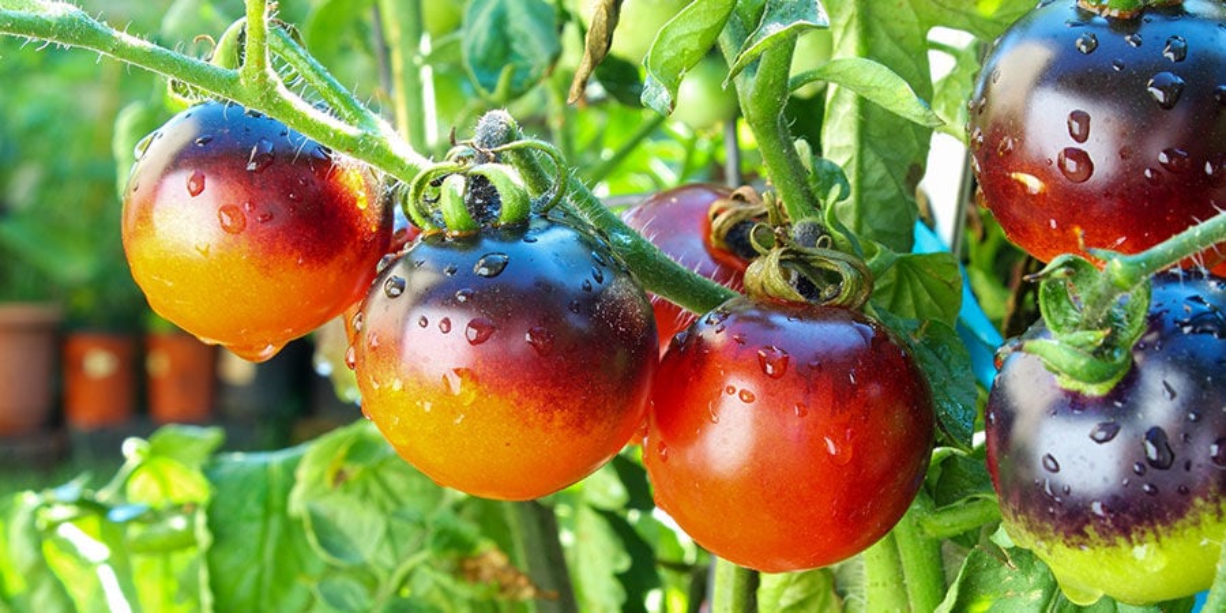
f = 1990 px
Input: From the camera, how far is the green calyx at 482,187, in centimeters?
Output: The camera is 37.5 cm from the green calyx at 482,187.
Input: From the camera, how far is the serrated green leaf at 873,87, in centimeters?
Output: The camera is 38.8 cm from the serrated green leaf at 873,87.
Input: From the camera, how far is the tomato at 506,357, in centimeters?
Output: The camera is 36.0 cm from the tomato at 506,357.
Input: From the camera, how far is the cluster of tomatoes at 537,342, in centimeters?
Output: The camera is 36.1 cm from the cluster of tomatoes at 537,342.
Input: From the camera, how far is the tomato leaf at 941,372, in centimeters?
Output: The camera is 41.8 cm from the tomato leaf at 941,372.
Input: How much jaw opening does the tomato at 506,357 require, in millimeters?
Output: 55 mm or so.
